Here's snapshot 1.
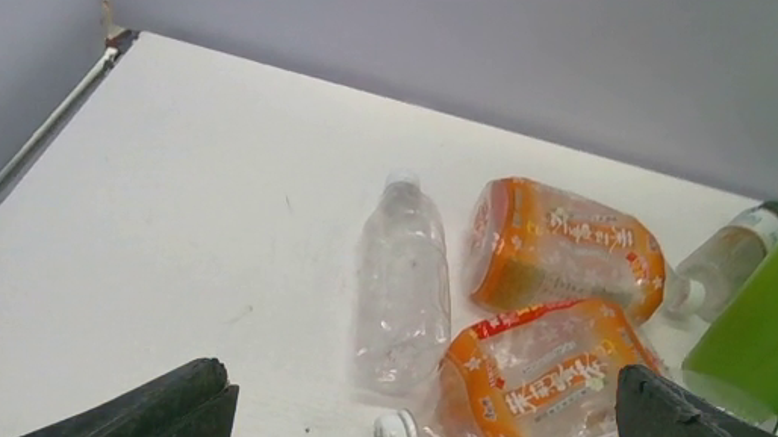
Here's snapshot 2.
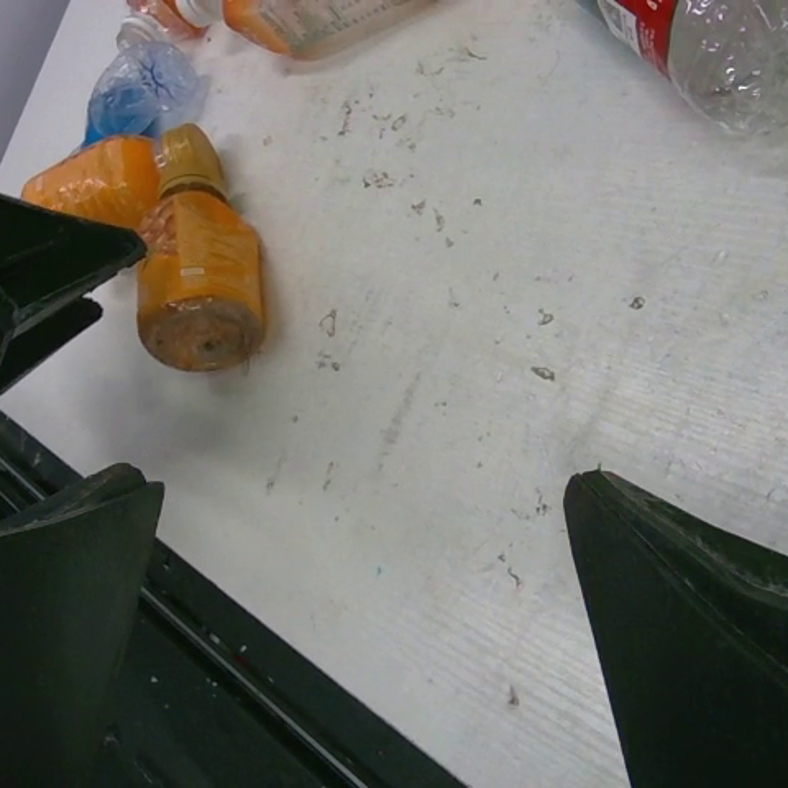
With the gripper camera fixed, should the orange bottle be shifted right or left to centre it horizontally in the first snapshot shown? left
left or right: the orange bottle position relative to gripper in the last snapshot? left
